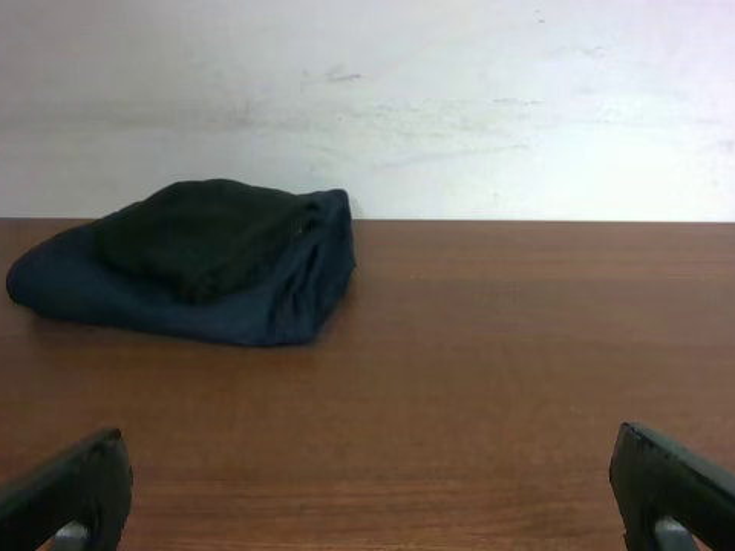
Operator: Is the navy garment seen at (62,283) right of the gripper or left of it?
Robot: left
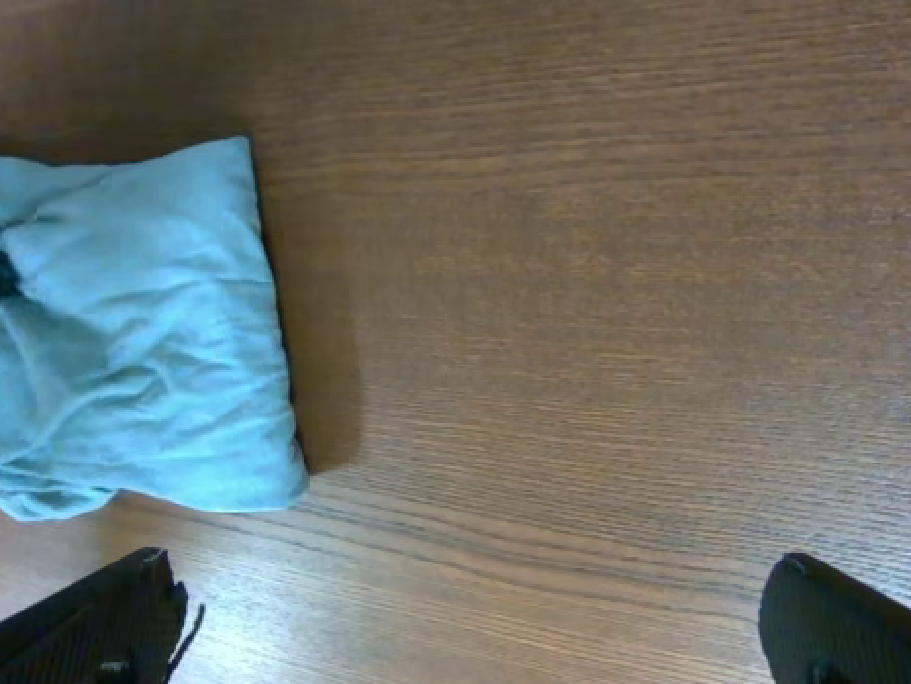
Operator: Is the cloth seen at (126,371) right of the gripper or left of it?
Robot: left
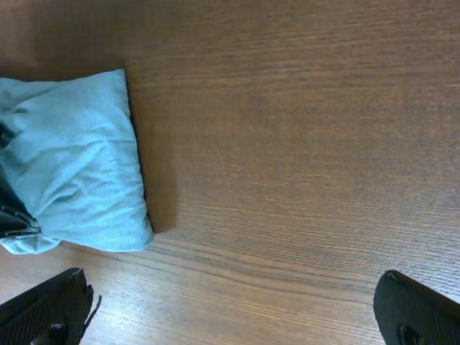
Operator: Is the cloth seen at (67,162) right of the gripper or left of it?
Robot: left
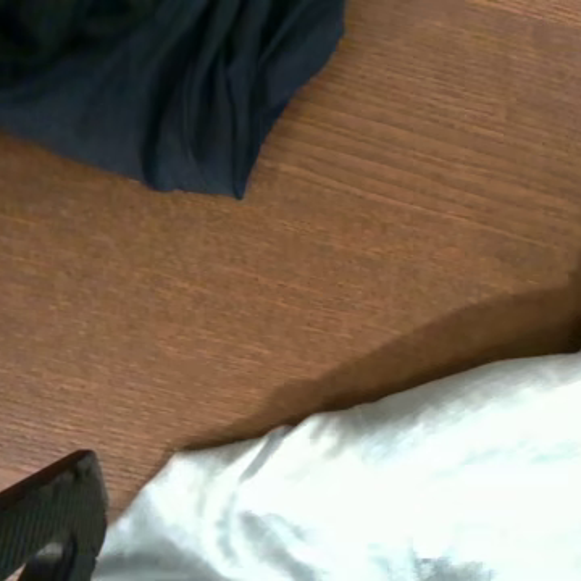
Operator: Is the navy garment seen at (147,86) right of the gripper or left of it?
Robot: left
